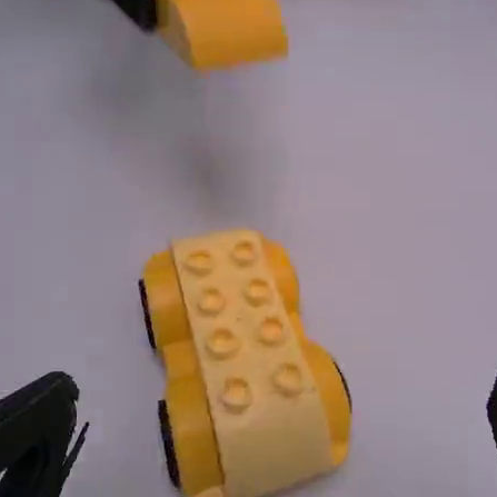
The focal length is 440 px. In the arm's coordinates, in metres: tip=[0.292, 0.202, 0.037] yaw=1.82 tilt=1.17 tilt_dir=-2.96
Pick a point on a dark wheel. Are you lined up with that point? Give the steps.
Dark wheel: at (166, 430)
Going straight down, the gripper lands at: (266, 445)
Error right in the picture ≈ -0.029 m
Error up in the picture ≈ 0.006 m
Picture right, in the arm's axes = (cos(yaw), sin(yaw)) = (cos(1.82), sin(1.82)) = (-0.247, 0.969)
Picture up, in the arm's axes = (-sin(yaw), cos(yaw)) = (-0.969, -0.247)
Move = error right × picture right + error up × picture up = -0.029 × (-0.247, 0.969) + 0.006 × (-0.969, -0.247) = (0.001, -0.030) m
New position = tip + move = (0.292, 0.202) + (0.001, -0.030) = (0.293, 0.172) m
Distance to move = √(0.001² + (-0.030)²) = 0.030 m
Lined up (within 0.02 m)? 0.030 ≥ 0.02, so no
